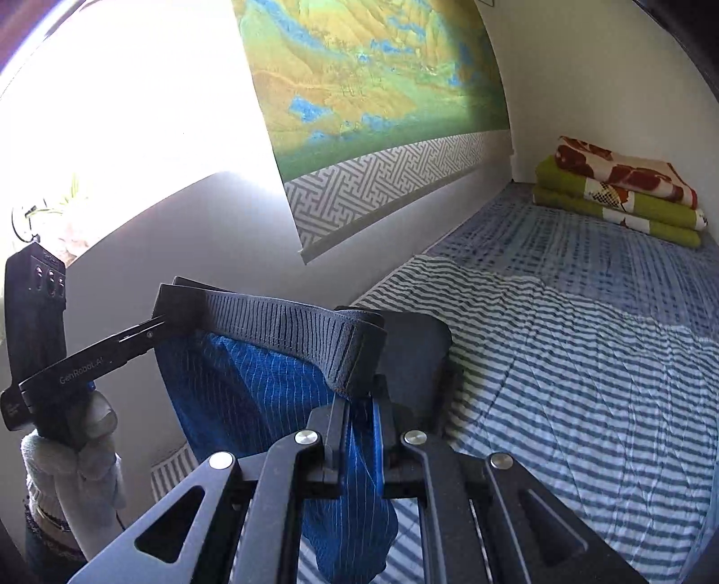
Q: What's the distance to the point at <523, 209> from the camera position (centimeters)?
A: 98.5
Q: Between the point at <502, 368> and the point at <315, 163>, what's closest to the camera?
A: point at <502, 368>
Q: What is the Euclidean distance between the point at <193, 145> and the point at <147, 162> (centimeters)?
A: 8.9
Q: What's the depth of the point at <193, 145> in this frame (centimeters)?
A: 35.7
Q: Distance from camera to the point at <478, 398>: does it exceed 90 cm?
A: No.
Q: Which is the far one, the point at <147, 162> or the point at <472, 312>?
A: point at <472, 312>
